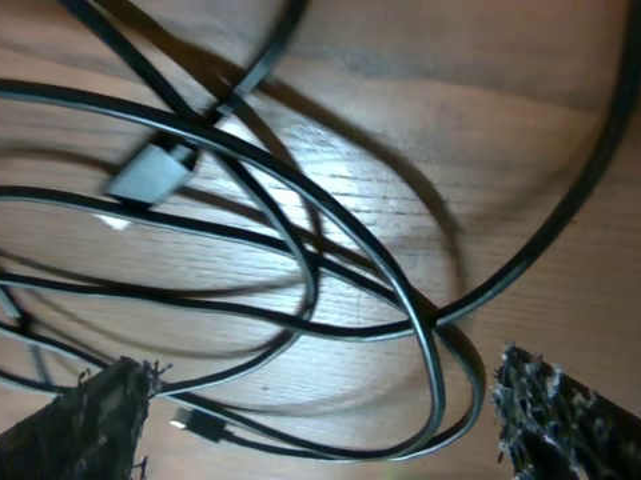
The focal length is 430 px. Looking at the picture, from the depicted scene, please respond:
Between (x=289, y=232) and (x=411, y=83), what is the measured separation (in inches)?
2.16

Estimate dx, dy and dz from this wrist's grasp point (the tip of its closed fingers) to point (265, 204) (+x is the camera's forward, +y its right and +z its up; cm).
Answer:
(3.1, -1.3, 4.5)

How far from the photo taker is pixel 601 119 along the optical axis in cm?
10.2

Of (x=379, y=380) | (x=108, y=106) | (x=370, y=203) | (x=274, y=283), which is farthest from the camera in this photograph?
(x=379, y=380)

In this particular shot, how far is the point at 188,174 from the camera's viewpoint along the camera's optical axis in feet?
0.398

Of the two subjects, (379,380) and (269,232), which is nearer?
(269,232)

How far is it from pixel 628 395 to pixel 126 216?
19.6cm

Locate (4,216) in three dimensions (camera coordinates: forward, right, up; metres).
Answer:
(0.149, -0.112, 0.008)

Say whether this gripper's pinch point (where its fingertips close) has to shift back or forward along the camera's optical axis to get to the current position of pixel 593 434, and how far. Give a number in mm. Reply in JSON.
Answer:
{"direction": "back", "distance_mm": 30}

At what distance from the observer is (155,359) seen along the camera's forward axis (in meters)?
0.200

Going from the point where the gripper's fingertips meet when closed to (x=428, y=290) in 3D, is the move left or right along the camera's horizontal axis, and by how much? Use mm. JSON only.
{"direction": "right", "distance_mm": 39}

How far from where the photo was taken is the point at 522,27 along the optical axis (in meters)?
0.092

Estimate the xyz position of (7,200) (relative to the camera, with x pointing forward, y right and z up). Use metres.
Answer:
(0.142, -0.105, 0.013)

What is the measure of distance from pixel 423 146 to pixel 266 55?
0.045 metres

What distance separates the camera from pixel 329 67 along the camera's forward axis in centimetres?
10.2

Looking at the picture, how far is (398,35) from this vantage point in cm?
9.6

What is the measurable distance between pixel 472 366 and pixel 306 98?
0.389 ft

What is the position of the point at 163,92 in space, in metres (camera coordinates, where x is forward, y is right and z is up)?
(0.105, -0.039, 0.036)

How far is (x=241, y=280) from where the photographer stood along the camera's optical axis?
0.155 meters

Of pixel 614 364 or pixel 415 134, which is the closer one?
pixel 415 134

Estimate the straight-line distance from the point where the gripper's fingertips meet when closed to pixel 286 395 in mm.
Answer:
116

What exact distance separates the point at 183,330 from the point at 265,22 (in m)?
0.129

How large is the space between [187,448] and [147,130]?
8.53 inches

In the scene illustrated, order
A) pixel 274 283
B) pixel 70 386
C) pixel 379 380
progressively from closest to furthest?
1. pixel 274 283
2. pixel 379 380
3. pixel 70 386

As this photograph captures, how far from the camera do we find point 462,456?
221 millimetres

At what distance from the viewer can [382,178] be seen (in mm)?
120

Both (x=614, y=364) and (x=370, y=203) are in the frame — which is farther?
(x=614, y=364)
